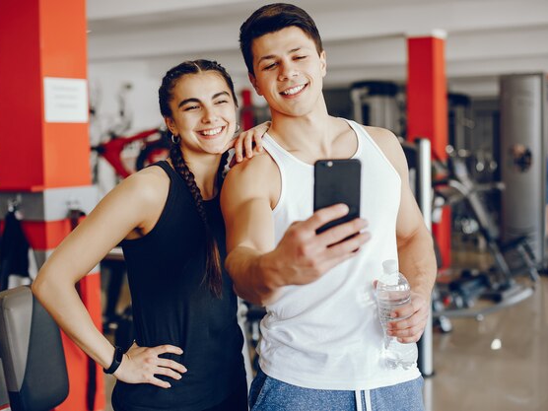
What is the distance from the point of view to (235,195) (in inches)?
48.8

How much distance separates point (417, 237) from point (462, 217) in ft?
32.1

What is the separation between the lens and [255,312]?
12.2ft

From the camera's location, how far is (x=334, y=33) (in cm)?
759

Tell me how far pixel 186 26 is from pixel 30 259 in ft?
18.4

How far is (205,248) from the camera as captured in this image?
5.04 ft

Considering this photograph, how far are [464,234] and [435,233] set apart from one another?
156 inches

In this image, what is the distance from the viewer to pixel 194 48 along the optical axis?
8553 millimetres

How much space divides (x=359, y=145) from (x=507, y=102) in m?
7.13

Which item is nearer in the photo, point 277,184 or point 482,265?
point 277,184

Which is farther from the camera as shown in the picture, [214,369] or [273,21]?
[214,369]

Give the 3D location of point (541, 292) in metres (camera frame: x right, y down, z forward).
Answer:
(2.76, 0.89, 6.67)

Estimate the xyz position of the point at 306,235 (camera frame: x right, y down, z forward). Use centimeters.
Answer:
(4, 4, 89)

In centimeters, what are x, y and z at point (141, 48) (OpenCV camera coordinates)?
(-182, -216, 894)

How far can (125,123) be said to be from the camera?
11258 mm

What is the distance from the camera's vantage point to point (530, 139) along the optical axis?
7.70m

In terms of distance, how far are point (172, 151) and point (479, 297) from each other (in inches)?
212

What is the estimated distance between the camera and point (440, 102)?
7773 millimetres

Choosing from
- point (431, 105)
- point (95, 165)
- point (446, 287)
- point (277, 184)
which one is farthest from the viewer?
point (95, 165)

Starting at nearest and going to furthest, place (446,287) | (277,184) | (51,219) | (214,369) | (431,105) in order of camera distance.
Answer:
(277,184) < (214,369) < (51,219) < (446,287) < (431,105)

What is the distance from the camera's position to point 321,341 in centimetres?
126

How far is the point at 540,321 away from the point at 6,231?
4.31 meters

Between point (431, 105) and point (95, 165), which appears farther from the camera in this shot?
point (95, 165)
